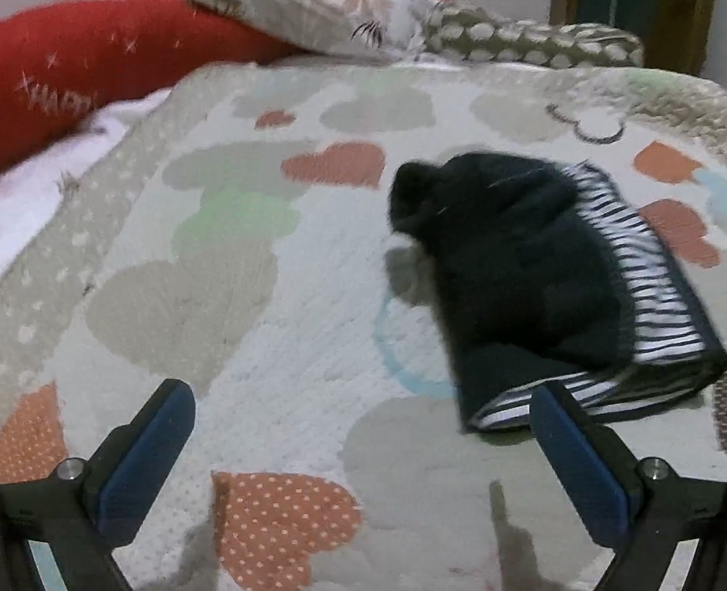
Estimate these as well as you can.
Would the heart-patterned quilt @ <301, 336> be farther from the viewpoint than the floral pillow @ <314, 5>? Return a boolean.

False

Roughly how far is the spotted bolster @ <534, 44> from the floral pillow @ <314, 5> in the actual scene? In cm, please.

37.9 centimetres

Find the real distance, not the image one, between pixel <510, 54> and the heart-patterned quilt @ <301, 336>. In cm, please.

62.1 centimetres

Does the spotted bolster @ <534, 44> lie beyond 30 centimetres of the camera? Return a boolean.

True

Please report how much more distance separates the camera from pixel <496, 199> than from pixel <619, 297>. In cm, please.

4.5 centimetres

If I'm looking through this camera, how far away is pixel <510, 54>? In cm, please.

55.2 centimetres

So how far away from us is pixel <316, 286> in this picture? In cm, please.

22.5 centimetres

